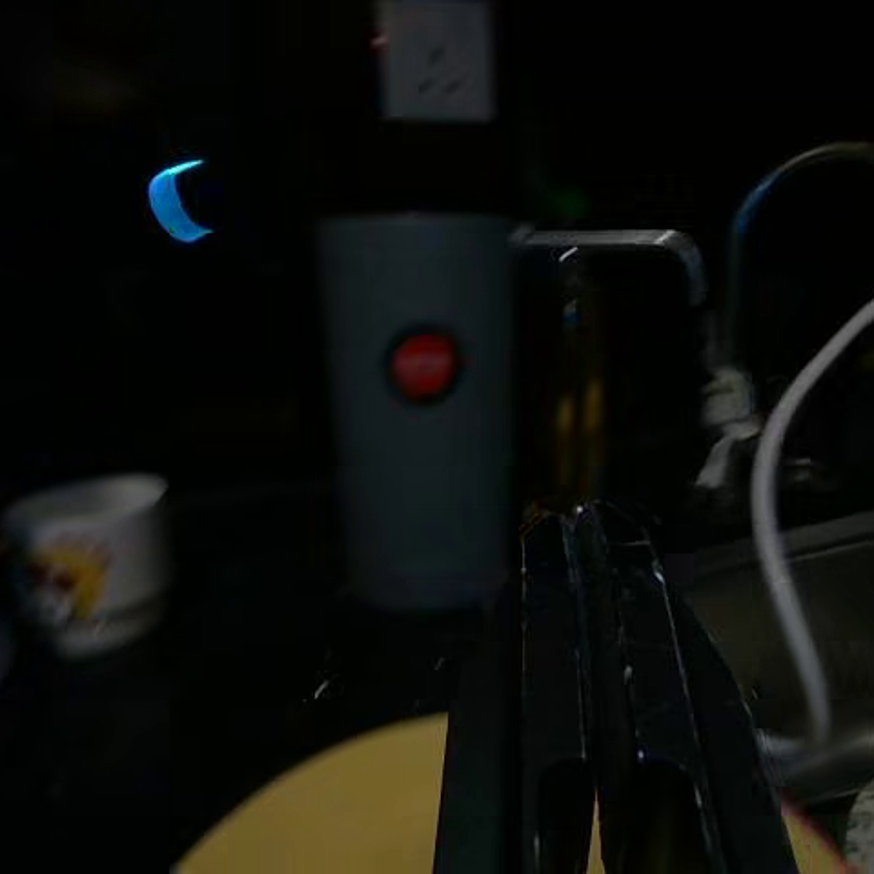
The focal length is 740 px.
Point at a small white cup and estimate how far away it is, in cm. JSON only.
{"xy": [82, 558], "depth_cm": 39.8}
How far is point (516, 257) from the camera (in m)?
0.436
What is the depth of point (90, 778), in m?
0.327
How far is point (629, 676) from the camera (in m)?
0.072
